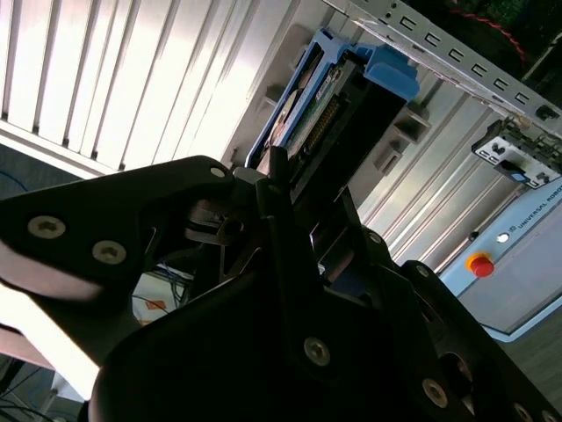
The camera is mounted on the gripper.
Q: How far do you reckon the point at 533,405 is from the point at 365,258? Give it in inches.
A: Around 2.2 in, point to point.
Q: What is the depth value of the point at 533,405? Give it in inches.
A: Approximately 3.3 in.
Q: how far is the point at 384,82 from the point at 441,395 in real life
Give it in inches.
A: That's roughly 3.8 in.
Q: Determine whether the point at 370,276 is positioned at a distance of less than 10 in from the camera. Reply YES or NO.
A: YES.
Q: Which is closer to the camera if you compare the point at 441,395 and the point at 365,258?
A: The nearer one is the point at 441,395.
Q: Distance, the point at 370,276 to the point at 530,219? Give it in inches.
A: Approximately 19.3 in.
